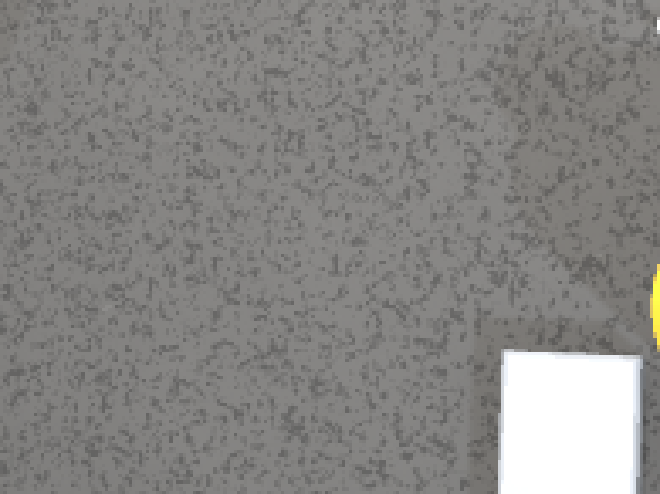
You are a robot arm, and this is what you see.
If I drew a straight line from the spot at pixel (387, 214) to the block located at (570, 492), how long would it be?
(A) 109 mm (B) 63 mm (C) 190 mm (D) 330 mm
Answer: A
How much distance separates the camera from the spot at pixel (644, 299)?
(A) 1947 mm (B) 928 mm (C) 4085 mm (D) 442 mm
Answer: D
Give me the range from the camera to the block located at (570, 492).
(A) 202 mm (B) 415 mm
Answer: B
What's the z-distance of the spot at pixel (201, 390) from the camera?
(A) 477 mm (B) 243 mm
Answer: A
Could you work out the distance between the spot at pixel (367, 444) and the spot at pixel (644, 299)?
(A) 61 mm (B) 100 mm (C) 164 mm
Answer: B
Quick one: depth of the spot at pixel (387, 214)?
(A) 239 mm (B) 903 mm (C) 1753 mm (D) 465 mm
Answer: D
